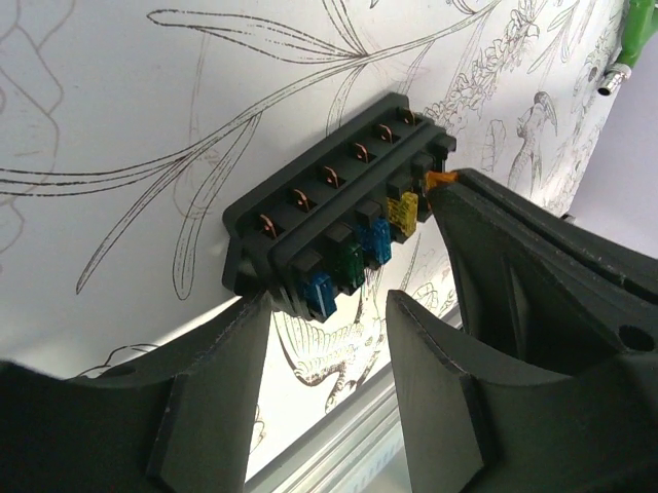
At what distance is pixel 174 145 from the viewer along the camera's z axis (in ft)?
0.36

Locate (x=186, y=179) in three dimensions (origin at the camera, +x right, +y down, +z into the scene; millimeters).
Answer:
(-42, -20, 118)

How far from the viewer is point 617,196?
0.61 metres

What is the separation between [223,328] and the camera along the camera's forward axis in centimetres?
10.1

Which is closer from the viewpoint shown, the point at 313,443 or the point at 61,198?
the point at 61,198

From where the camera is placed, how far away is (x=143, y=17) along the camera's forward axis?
9.3cm

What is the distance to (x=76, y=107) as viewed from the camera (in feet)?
0.30

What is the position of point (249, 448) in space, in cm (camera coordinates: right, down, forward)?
(-2.3, 5.8, 11.5)

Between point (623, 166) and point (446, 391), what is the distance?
67.2 cm

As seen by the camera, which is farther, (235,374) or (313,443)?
(313,443)

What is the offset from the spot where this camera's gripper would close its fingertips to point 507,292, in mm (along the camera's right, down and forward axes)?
(73, -1, 1)

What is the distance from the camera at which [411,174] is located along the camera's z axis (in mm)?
157

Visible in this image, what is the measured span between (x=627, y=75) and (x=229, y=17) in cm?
46.8

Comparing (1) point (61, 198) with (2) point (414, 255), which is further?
(2) point (414, 255)

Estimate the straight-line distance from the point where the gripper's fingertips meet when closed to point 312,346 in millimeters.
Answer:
70

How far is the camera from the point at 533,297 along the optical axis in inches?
5.68

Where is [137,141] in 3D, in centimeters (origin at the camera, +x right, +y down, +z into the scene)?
(-5.0, -2.8, 10.3)

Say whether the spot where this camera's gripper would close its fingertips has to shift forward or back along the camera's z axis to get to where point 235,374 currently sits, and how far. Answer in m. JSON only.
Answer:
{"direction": "back", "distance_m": 0.053}

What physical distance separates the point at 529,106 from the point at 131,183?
29.6cm

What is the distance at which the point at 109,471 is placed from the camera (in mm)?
48

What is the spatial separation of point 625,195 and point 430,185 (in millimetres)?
610

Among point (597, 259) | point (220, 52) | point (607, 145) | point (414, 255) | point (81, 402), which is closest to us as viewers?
point (81, 402)

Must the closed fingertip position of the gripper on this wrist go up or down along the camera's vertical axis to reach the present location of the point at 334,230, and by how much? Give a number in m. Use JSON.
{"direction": "up", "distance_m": 0.024}

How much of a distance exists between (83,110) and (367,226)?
0.09m

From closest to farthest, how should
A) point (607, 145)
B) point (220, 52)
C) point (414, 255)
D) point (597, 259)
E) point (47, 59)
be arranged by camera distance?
1. point (47, 59)
2. point (220, 52)
3. point (597, 259)
4. point (414, 255)
5. point (607, 145)

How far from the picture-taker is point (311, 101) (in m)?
0.14

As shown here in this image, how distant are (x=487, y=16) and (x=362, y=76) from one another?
10.0 centimetres
